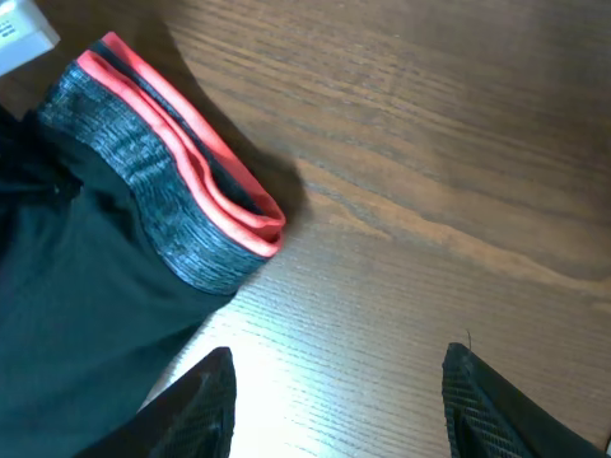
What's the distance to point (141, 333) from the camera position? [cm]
28.2

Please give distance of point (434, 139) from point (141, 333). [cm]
23.2

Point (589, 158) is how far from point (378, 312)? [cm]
17.0

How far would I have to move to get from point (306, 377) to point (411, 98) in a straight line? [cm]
19.7

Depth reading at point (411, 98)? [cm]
26.6

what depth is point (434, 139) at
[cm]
26.5

